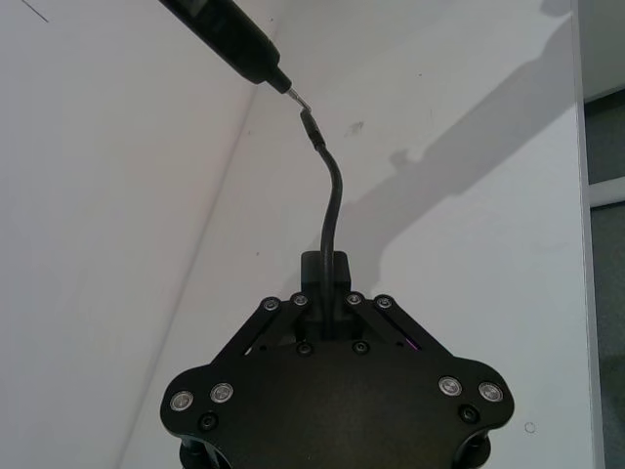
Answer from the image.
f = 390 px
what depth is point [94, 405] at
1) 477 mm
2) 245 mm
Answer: 1)
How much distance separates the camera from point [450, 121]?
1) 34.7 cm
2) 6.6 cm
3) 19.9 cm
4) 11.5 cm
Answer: 1)
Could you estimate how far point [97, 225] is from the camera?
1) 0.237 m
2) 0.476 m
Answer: 2)
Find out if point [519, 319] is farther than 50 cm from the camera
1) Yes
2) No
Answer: 2)
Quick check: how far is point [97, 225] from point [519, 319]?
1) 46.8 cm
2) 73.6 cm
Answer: 1)
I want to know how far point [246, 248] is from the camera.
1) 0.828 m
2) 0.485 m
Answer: 2)
